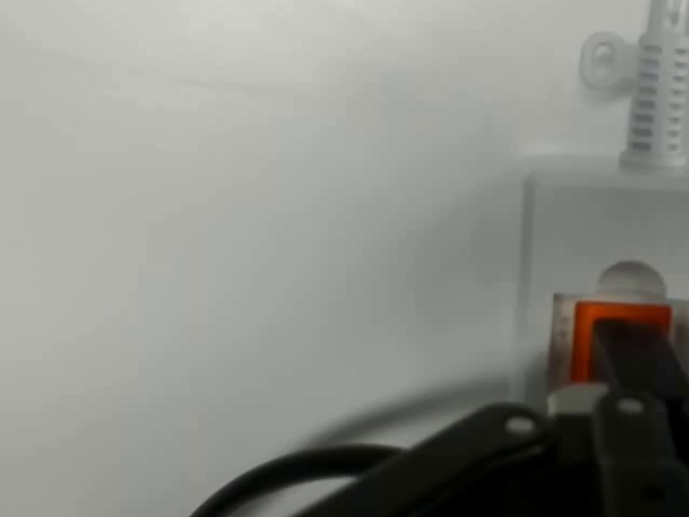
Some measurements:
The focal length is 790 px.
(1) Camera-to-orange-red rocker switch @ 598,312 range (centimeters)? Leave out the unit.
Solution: 16.6
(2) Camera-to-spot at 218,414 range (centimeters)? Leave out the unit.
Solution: 23.2
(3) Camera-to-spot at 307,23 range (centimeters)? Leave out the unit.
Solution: 20.5
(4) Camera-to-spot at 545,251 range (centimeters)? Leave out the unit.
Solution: 16.7
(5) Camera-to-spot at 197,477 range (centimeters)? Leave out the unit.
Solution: 23.8
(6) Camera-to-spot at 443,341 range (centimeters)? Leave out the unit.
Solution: 21.4
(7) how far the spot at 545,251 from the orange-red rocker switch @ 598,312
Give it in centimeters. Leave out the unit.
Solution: 1.8
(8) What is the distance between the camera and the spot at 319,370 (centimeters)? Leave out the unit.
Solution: 22.4
